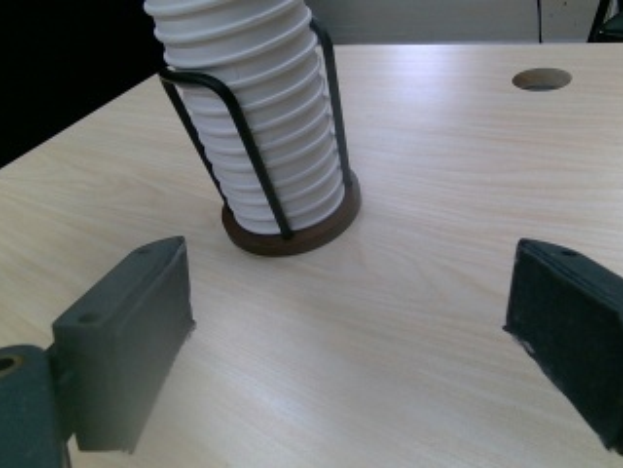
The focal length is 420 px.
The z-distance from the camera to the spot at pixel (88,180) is 439 millimetres.
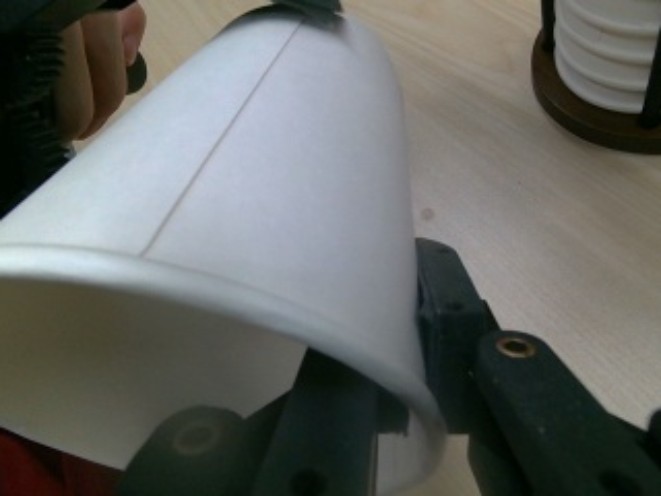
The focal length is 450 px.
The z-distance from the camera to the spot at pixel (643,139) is 173 millimetres.
